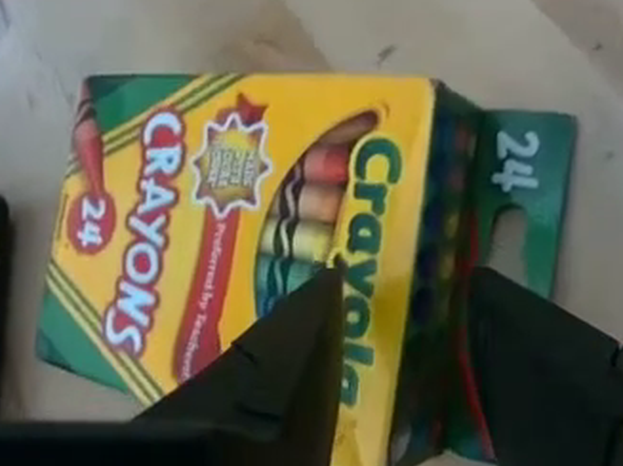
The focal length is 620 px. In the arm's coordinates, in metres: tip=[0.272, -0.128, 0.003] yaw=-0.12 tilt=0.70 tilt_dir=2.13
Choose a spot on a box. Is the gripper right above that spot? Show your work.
Box: at (260, 263)
Going straight down, the gripper lands at: (407, 289)
Offset right in the picture ≈ -0.030 m
Offset up in the picture ≈ 0.005 m
Picture right, in the arm's axes = (cos(yaw), sin(yaw)) = (cos(-0.12), sin(-0.12)) = (0.993, -0.120)
Picture up, in the arm's axes = (-sin(yaw), cos(yaw)) = (0.120, 0.993)
Move = offset right × picture right + offset up × picture up = -0.030 × (0.993, -0.120) + 0.005 × (0.120, 0.993) = (-0.029, 0.009) m
Goal = tip + move = (0.272, -0.128) + (-0.029, 0.009) = (0.243, -0.119) m
Length of the move = √((-0.029)² + 0.009²) = 0.030 m
Lined up (within 0.02 m)? 0.030 ≥ 0.02, so no
